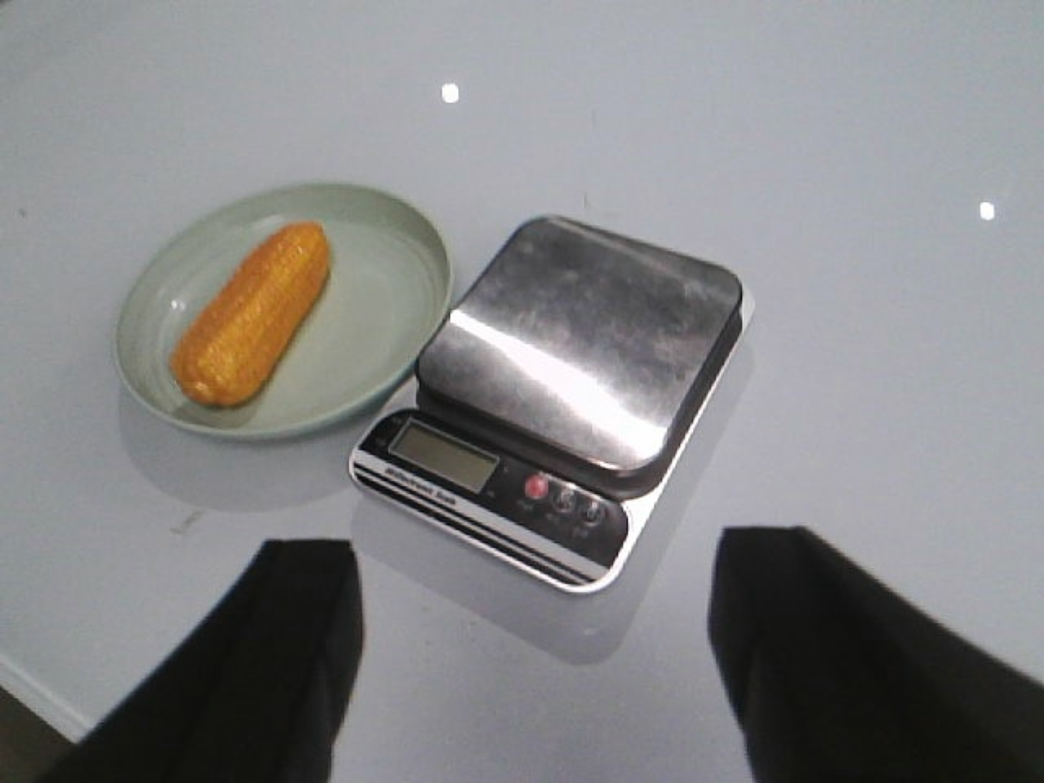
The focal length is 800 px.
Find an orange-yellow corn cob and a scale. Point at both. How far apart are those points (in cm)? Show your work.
Orange-yellow corn cob: at (225, 354), depth ≈ 42.4 cm
Scale: at (534, 433), depth ≈ 37.8 cm
Difference in the image plane ≈ 16.6 cm
Depth difference = 42.4 - 37.8 = 4.6 cm
Straight-line distance = √(difference in the image plane² + depth difference²) = √(16.6² + 4.6²) = 17.2 cm
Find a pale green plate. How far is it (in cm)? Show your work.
Pixel: (382, 302)
Opposite edges: (118, 368), (448, 258)
Span in pixels = √((448 - 118)² + (368 - 258)²) = 348 px
True span ≈ 19.3 cm
Distance from the camera = focal length × true span / span in pixels = 800 × 19.3 / 348 = 44.4 cm
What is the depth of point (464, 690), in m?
0.342
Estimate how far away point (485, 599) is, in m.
0.367
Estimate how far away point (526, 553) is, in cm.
35.4
